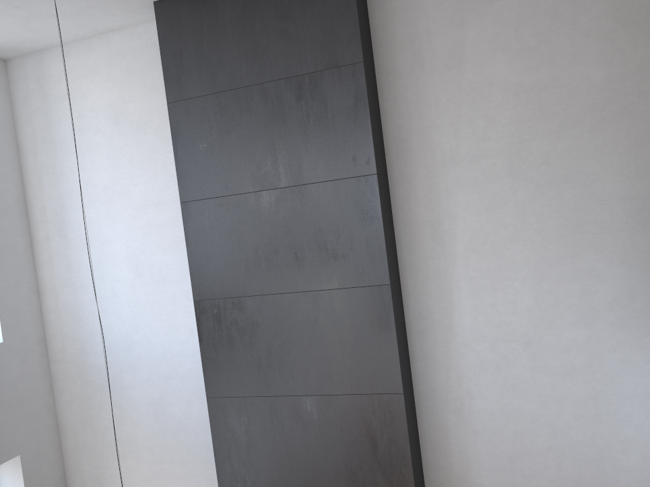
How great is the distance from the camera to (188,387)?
4.88m

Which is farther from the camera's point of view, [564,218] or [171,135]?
[171,135]

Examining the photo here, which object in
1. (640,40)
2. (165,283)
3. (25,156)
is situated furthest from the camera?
(25,156)

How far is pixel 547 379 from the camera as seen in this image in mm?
3978

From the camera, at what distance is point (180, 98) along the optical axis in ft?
14.2

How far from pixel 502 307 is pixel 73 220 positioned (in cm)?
359

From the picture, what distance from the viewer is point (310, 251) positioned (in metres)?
4.10

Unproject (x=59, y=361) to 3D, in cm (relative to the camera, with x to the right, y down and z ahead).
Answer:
(-235, 105, 528)

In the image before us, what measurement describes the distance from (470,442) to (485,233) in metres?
1.47

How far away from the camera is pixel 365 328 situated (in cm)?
402

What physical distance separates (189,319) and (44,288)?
58.0 inches

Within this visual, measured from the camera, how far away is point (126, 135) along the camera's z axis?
4884mm

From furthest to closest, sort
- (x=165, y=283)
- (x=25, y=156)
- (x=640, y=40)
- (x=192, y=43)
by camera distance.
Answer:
(x=25, y=156), (x=165, y=283), (x=192, y=43), (x=640, y=40)

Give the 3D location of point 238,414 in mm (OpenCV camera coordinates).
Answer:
(-639, 1260, 4383)

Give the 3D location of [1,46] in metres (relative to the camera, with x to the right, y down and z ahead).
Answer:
(-2.65, -1.61, 4.87)

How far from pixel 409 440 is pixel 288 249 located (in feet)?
5.01

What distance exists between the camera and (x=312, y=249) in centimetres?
410

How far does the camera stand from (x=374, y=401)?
4.04 meters

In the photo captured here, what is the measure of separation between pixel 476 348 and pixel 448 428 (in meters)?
0.62

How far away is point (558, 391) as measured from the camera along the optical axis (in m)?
3.96

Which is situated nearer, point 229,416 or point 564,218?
point 564,218

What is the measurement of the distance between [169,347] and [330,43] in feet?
8.92

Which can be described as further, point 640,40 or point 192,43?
point 192,43
